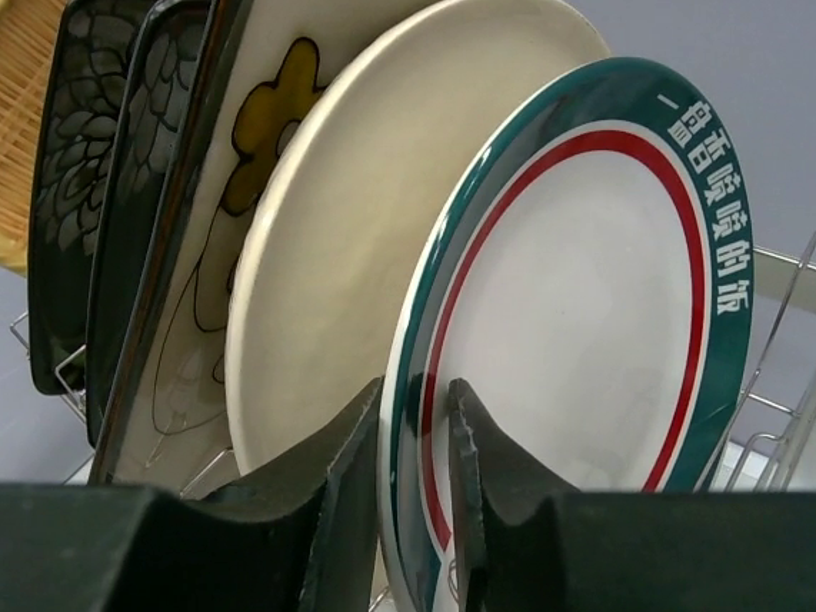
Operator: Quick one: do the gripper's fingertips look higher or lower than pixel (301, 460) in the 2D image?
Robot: higher
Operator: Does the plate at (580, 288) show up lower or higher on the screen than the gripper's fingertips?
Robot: higher
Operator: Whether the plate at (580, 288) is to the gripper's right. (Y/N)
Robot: Y
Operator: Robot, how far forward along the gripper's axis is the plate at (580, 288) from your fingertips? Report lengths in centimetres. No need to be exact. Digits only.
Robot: 5
